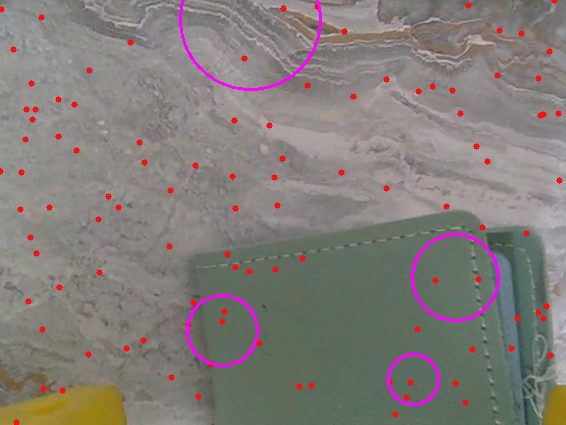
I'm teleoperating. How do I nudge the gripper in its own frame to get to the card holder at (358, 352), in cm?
right by 0.5 cm, up by 0.1 cm, forward by 1.6 cm

